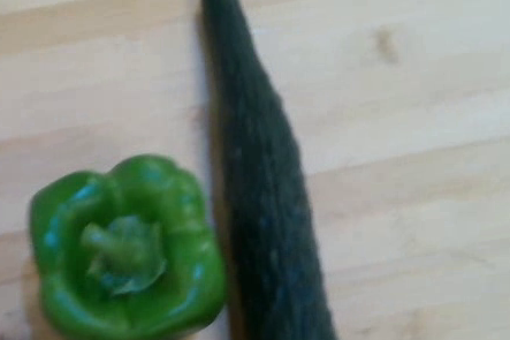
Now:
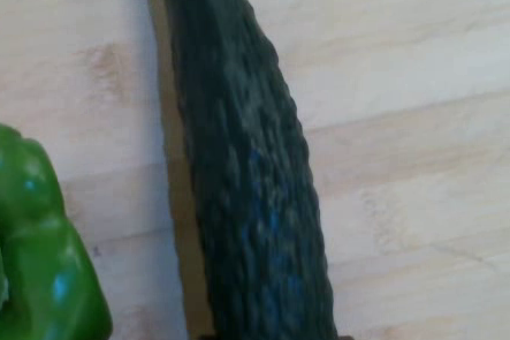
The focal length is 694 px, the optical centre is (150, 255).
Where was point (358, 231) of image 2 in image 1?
[391, 241]
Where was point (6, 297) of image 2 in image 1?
[163, 271]
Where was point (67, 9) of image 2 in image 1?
[170, 79]
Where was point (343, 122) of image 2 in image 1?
[378, 162]
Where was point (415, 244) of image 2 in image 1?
[434, 252]
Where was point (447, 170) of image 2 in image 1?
[457, 197]
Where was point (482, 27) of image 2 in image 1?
[481, 93]
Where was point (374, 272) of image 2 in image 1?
[404, 272]
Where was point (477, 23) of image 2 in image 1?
[476, 91]
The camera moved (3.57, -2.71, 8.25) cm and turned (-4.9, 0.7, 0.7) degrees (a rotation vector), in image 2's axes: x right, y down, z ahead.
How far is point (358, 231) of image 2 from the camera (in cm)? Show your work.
In image 1: (391, 241)
Lens distortion: small
Without the rotation = (391, 241) rotated by (4.9, -0.7, -0.7) degrees = (382, 179)
Parallax in y = 179 - 231 = -52 px
Pixels from centre = 179 - 255 = -76 px
Depth = (focal length * move down - pixels from centre * move ahead) / parallax = (694 * (-2.71) - (-76) * 8.25) / (-52) = (-1880.74 - (-627)) / (-52) = -1253.74 / (-52) = 24.1 cm
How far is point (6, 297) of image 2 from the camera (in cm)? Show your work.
In image 1: (163, 271)
Lens distortion: small
Without the rotation = (163, 271) rotated by (4.9, -0.7, -0.7) degrees = (154, 211)
Parallax in x = 154 - 6 = 148 px
Pixels from centre = 154 - 150 = 4 px
Depth = (focal length * move right - pixels from centre * move ahead) / parallax = (694 * 3.57 - 4 * 8.25) / 148 = (2477.58 - 33) / 148 = 2444.58 / 148 = 16.5 cm
